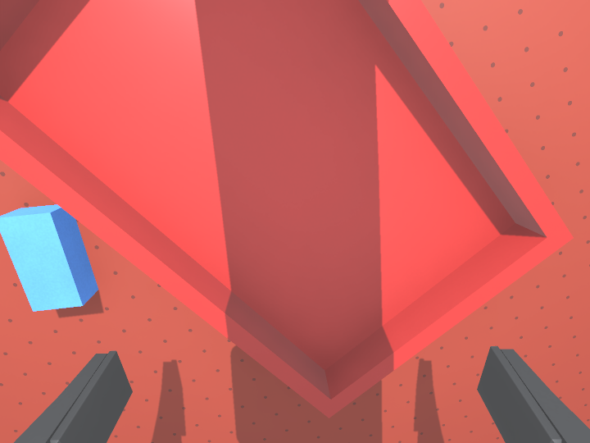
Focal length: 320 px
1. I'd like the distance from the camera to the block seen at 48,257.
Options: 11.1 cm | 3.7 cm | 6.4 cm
11.1 cm
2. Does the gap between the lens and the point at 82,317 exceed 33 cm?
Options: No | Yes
No
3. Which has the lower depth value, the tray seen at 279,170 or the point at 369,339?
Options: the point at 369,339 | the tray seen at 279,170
the tray seen at 279,170
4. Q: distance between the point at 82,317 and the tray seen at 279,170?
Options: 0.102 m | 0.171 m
0.102 m
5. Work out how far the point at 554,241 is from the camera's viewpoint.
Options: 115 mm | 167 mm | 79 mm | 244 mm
115 mm
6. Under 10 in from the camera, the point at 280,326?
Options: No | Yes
Yes
